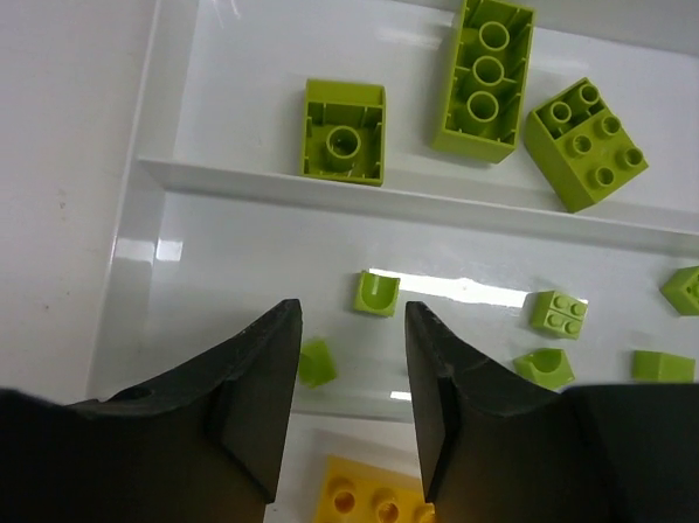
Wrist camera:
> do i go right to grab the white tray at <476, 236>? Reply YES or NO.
YES
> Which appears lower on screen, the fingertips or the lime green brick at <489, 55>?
In the camera image, the fingertips appear lower than the lime green brick at <489, 55>.
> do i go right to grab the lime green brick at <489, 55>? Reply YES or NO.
YES
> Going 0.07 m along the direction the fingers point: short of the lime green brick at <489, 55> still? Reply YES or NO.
YES
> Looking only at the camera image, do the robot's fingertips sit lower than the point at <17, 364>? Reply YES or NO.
NO.
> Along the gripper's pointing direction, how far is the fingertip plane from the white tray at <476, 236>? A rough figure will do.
Close to 2 in.
